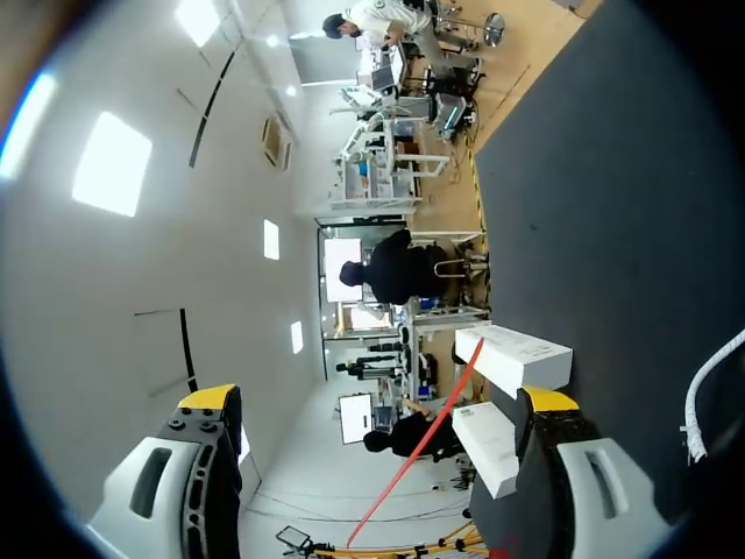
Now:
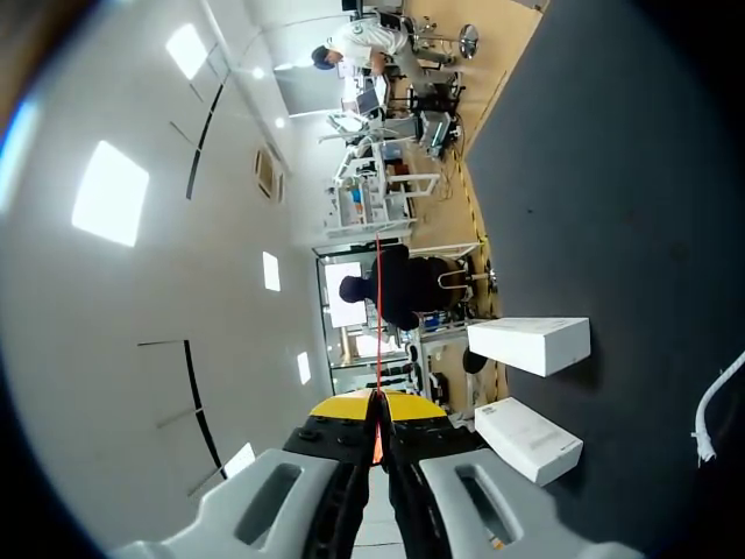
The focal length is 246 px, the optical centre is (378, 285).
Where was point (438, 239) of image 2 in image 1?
[441, 221]
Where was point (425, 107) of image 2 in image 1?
[441, 90]
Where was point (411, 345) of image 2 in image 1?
[403, 327]
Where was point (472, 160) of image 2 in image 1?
[482, 160]
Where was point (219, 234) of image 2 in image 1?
[221, 202]
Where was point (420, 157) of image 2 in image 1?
[431, 138]
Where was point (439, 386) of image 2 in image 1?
[428, 367]
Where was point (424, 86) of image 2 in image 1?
[442, 69]
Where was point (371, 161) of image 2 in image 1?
[381, 136]
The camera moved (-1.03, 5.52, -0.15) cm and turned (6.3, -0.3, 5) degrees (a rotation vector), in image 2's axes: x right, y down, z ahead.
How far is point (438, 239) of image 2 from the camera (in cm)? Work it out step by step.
Same point in image 1: (441, 221)
Lens distortion: small
With the camera's turn undone = (441, 221) rotated by (-6.3, 0.3, -5) degrees = (436, 244)
Shift in y = 244 - 239 = 5 px, too small to triangulate
Estimated depth: about 340.1 cm
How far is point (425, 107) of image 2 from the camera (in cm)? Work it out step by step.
Same point in image 1: (441, 90)
Lens distortion: too large to triangulate
Estimated depth: about 196.1 cm
